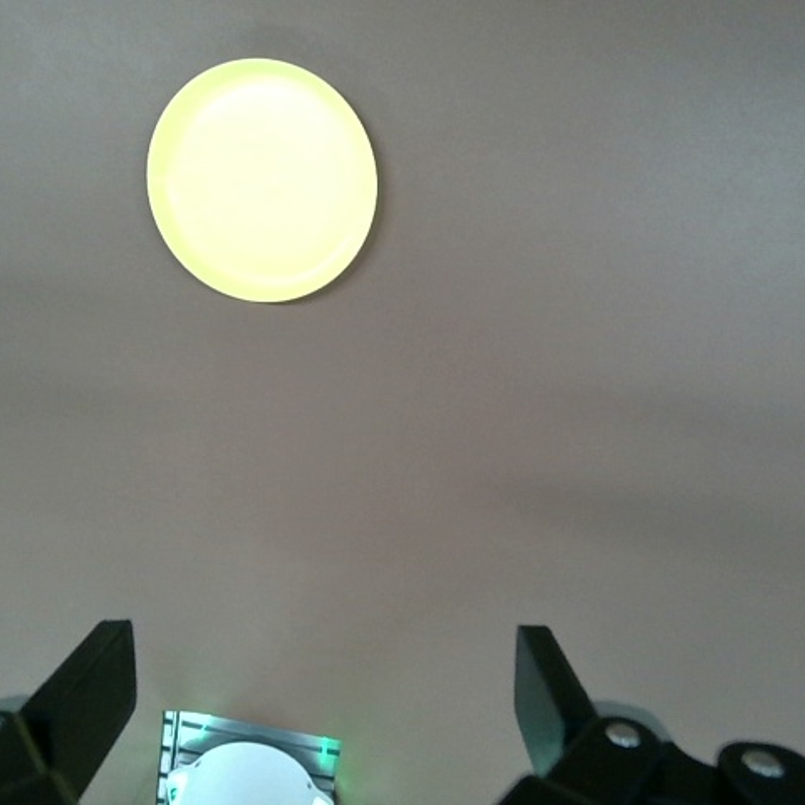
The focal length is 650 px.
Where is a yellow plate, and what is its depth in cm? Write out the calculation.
Position in the image: (262, 178)
Opposite edges: (262, 59), (262, 302)
Size in the image = 302 − 59 = 243 px
Actual size ≈ 18.7 cm
Depth = focal length × actual size / size in the image = 650 × 18.7 / 243 = 50.0 cm
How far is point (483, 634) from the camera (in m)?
0.65
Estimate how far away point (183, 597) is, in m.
0.66
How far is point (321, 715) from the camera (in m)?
0.69
